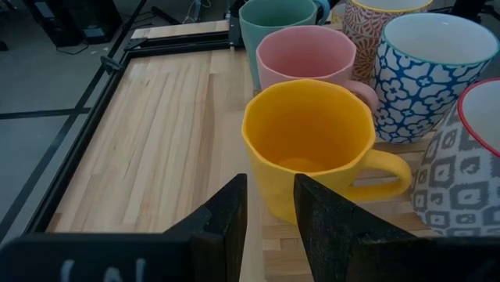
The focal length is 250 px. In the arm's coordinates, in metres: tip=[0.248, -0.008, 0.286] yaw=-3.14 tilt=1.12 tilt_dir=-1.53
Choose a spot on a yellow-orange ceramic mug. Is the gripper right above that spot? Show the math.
Yellow-orange ceramic mug: at (308, 130)
Going straight down, the gripper lands: below the image
Offset right in the image ≈ 0.033 m
Offset up in the image ≈ 0.103 m
Image right, in the arm's axes = (cos(yaw), sin(yaw)) = (cos(-3.14), sin(-3.14)) = (-1.000, -0.002)
Image up, in the arm's axes = (-sin(yaw), cos(yaw)) = (0.002, -1.000)
Move = offset right × image right + offset up × image up = 0.033 × (-1.000, -0.002) + 0.103 × (0.002, -1.000) = (-0.033, -0.103) m
Goal = tip + move = (0.248, -0.008) + (-0.033, -0.103) = (0.215, -0.111) m
Distance to move = √((-0.033)² + (-0.103)²) = 0.108 m
Lined up (within 0.02 m)? 0.108 ≥ 0.02, so no
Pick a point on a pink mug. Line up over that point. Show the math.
Pink mug: at (308, 51)
Going straight down, the gripper lands: below the image
Offset right in the image ≈ 0.043 m
Offset up in the image ≈ 0.186 m
Image right, in the arm's axes = (cos(yaw), sin(yaw)) = (cos(-3.14), sin(-3.14)) = (-1.000, -0.002)
Image up, in the arm's axes = (-sin(yaw), cos(yaw)) = (0.002, -1.000)
Move = offset right × image right + offset up × image up = 0.043 × (-1.000, -0.002) + 0.186 × (0.002, -1.000) = (-0.043, -0.186) m
Goal = tip + move = (0.248, -0.008) + (-0.043, -0.186) = (0.205, -0.194) m
Distance to move = √((-0.043)² + (-0.186)²) = 0.191 m
Lined up before moving (within 0.02 m)? 0.191 ≥ 0.02, so no
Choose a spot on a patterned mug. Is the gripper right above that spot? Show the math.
Patterned mug: at (455, 192)
Going straight down, the gripper lands: below the image
Offset right in the image ≈ 0.121 m
Offset up in the image ≈ 0.032 m
Image right, in the arm's axes = (cos(yaw), sin(yaw)) = (cos(-3.14), sin(-3.14)) = (-1.000, -0.002)
Image up, in the arm's axes = (-sin(yaw), cos(yaw)) = (0.002, -1.000)
Move = offset right × image right + offset up × image up = 0.121 × (-1.000, -0.002) + 0.032 × (0.002, -1.000) = (-0.121, -0.032) m
Goal = tip + move = (0.248, -0.008) + (-0.121, -0.032) = (0.127, -0.040) m
Distance to move = √((-0.121)² + (-0.032)²) = 0.125 m
Lined up (within 0.02 m)? 0.125 ≥ 0.02, so no
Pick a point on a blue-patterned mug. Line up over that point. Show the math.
Blue-patterned mug: at (438, 49)
Going straight down, the gripper lands: below the image
Offset right in the image ≈ 0.155 m
Offset up in the image ≈ 0.156 m
Image right, in the arm's axes = (cos(yaw), sin(yaw)) = (cos(-3.14), sin(-3.14)) = (-1.000, -0.002)
Image up, in the arm's axes = (-sin(yaw), cos(yaw)) = (0.002, -1.000)
Move = offset right × image right + offset up × image up = 0.155 × (-1.000, -0.002) + 0.156 × (0.002, -1.000) = (-0.155, -0.156) m
Goal = tip + move = (0.248, -0.008) + (-0.155, -0.156) = (0.093, -0.164) m
Distance to move = √((-0.155)² + (-0.156)²) = 0.220 m
Lined up before moving (within 0.02 m)? 0.220 ≥ 0.02, so no
